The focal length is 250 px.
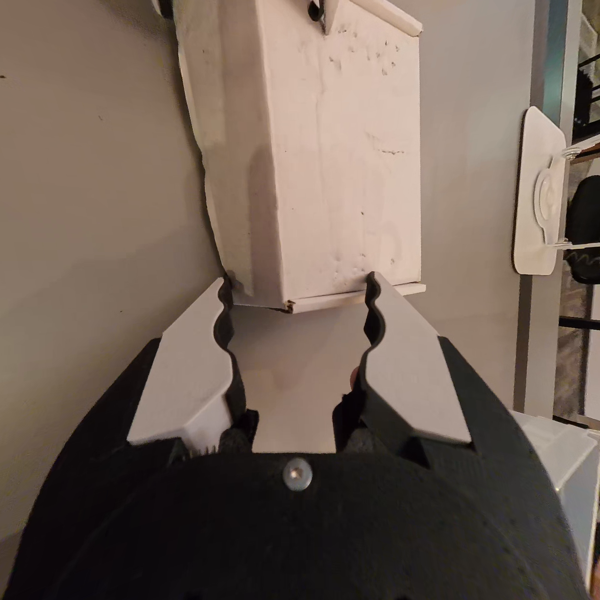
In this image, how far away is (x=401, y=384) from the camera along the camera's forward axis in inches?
2.85

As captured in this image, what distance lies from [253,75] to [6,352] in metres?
0.159

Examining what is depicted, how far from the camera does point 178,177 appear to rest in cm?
13.7

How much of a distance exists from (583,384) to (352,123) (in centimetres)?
509.7

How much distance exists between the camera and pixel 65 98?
111 mm

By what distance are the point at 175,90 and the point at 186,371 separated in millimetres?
147

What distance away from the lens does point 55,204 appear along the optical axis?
0.369 feet

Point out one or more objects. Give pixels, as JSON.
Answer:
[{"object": "clear stand", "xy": [539, 194]}]

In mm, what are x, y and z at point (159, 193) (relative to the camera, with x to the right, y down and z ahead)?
(-74, -56, 133)

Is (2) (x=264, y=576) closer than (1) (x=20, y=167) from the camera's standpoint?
Yes

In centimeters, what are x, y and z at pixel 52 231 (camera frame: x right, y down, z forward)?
(-11.1, -3.1, 11.3)

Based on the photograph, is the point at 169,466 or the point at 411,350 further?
the point at 411,350

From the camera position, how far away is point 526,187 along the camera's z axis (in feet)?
1.150

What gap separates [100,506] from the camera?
0.048 metres

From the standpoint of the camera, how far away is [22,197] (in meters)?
0.107

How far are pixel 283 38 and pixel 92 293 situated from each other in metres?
0.144

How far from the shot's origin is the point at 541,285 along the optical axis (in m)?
0.418

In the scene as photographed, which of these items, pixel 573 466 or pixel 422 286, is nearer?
pixel 422 286
